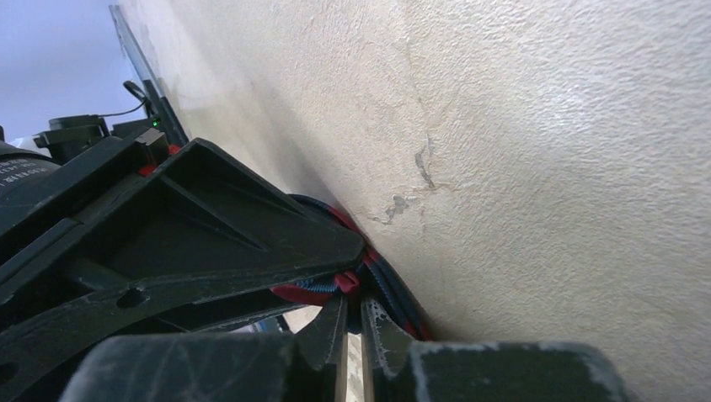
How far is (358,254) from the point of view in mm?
145

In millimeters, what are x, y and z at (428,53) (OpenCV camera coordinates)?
(19, -38, 93)

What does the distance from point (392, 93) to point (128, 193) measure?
0.315 feet

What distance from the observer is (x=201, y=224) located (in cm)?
13.8

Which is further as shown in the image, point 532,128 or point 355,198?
point 355,198

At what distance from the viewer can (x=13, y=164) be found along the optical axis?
137 mm

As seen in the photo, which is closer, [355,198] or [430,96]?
[430,96]

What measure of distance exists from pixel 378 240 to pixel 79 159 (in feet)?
0.37

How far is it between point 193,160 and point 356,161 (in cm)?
6.5

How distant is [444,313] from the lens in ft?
0.41

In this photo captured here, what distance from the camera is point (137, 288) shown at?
0.11 metres

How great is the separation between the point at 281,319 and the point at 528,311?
0.931 feet

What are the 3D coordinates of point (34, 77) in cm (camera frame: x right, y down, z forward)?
(-56.9, -21.8, 65.1)

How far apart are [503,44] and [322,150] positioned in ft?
0.32

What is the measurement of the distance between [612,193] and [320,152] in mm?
116

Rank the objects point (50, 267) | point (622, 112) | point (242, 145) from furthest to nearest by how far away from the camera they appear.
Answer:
point (242, 145) > point (50, 267) > point (622, 112)

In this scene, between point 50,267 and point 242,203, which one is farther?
point 242,203

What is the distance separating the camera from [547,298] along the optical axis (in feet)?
0.28

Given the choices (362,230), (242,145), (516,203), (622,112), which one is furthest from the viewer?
(242,145)

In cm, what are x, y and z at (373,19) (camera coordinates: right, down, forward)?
(0.5, -5.3, 10.7)

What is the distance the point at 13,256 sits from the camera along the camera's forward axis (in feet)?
0.38

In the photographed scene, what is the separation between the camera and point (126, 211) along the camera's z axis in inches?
4.95

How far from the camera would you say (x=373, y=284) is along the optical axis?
0.480 feet
